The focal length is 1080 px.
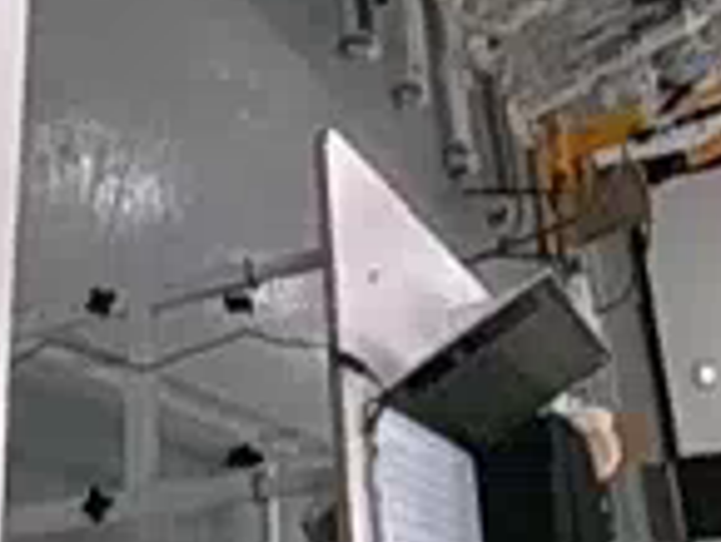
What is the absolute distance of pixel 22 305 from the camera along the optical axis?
1.824 m

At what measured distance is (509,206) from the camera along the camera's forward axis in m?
5.539

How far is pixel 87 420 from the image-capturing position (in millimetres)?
1884

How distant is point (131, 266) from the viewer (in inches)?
85.85

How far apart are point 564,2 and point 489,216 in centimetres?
110.2

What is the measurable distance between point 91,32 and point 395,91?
2.069 meters

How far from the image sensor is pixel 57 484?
1761mm

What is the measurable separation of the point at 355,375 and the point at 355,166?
0.983ft

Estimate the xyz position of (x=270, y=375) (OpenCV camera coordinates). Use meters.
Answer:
(-0.231, 0.261, 2.701)

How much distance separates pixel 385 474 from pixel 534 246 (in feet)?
14.902

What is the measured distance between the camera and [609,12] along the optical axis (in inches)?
212.16

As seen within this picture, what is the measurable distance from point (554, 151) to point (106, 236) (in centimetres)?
475.6

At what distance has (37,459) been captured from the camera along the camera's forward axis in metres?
1.730

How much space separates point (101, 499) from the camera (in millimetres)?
1282

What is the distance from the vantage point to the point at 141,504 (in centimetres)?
127.6

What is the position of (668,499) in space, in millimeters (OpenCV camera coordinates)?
(2317, 1757, 8713)

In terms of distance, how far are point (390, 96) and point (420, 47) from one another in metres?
0.272

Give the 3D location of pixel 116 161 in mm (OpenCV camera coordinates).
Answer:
(-509, -228, 2198)
